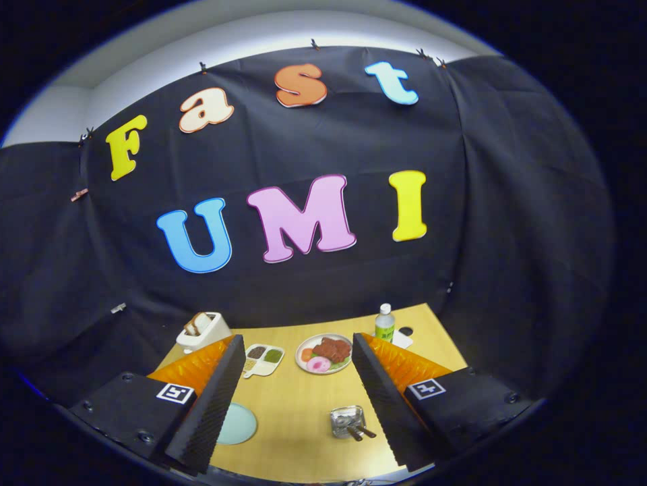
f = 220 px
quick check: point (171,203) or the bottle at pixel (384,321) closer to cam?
The nearer one is the bottle at pixel (384,321).
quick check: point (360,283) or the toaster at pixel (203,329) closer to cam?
The nearer one is the toaster at pixel (203,329).
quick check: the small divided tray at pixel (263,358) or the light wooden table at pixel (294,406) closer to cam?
The nearer one is the light wooden table.
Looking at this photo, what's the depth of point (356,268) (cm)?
Depth: 88.6 cm.
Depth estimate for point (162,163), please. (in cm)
I'd estimate 65.6 cm.
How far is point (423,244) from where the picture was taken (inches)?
Close to 35.0 in.
